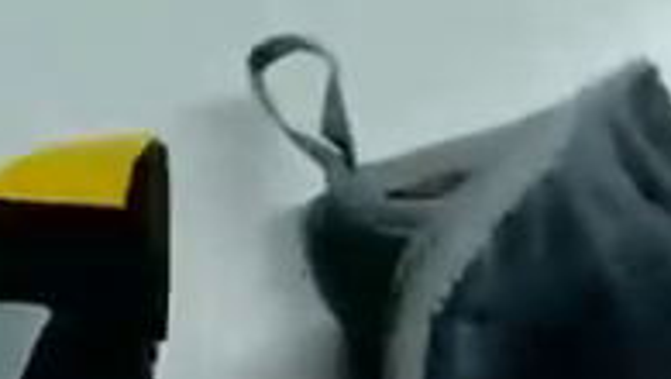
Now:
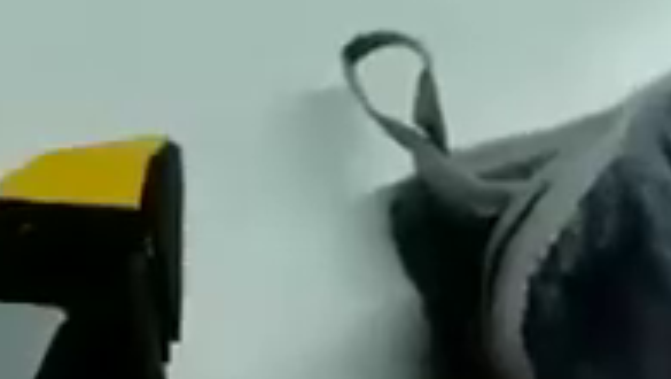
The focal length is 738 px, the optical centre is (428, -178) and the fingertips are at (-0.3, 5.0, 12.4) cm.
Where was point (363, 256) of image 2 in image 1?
[275, 279]
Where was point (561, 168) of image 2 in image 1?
[486, 179]
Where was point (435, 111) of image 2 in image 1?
[343, 124]
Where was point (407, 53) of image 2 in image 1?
[314, 60]
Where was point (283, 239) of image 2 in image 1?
[206, 257]
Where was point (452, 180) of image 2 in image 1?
[360, 199]
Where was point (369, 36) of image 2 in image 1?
[276, 41]
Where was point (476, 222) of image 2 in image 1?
[384, 243]
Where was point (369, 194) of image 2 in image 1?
[282, 212]
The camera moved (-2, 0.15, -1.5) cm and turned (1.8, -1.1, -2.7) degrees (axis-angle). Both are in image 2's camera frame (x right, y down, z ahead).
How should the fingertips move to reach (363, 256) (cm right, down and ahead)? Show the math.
Match in image 1: (275, 279)
Lens distortion: too large to triangulate
Depth by eye ≈ 14.2 cm
Right of the camera ≈ -1.4 cm
Down from the camera ≈ 9.6 cm
Offset = (right, down, depth) − fingertips = (-1.4, 9.6, 14.2) − (-0.3, 5.0, 12.4) = (-1.1, 4.6, 1.8) cm
Would the fingertips close on that exact spot? no
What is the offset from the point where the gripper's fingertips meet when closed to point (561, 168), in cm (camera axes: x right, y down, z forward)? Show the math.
Match in image 1: (486, 179)
Lens distortion: too large to triangulate
Depth by eye ≈ 13.7 cm
Right of the camera ≈ 2.7 cm
Down from the camera ≈ 7.0 cm
Offset = (right, down, depth) − fingertips = (2.7, 7.0, 13.7) − (-0.3, 5.0, 12.4) = (3.0, 2.0, 1.3) cm
Would the fingertips close on that exact spot? no
